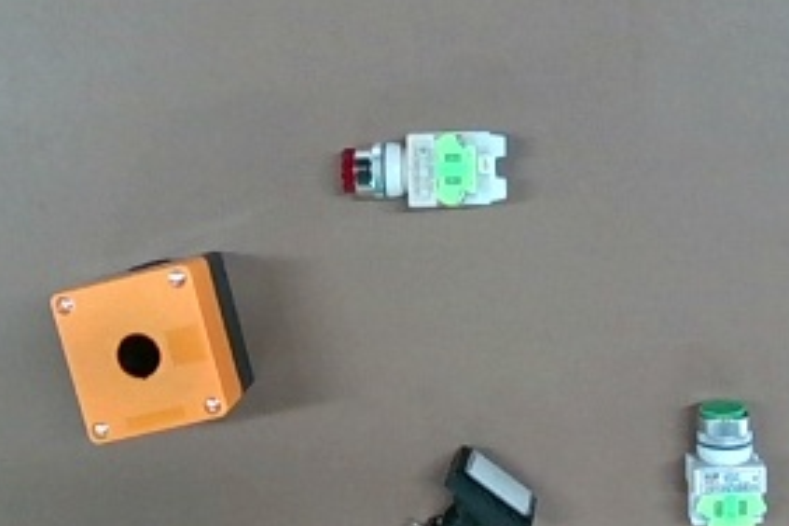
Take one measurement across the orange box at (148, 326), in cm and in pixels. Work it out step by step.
Actual size ≈ 7.7 cm
Opposite edges: (134, 272), (174, 426)
Size in the image = √((174 − 134)² + (426 − 272)²) = 159 px
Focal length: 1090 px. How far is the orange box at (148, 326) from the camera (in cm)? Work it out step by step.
Depth = focal length × actual size / size in the image = 1090 × 7.7 / 159 = 52.8 cm
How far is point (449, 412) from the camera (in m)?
0.584
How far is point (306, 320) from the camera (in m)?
0.580
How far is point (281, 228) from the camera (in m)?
0.574
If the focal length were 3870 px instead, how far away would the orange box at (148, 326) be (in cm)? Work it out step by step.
Depth = focal length × actual size / size in the image = 3870 × 7.7 / 159 = 187.4 cm
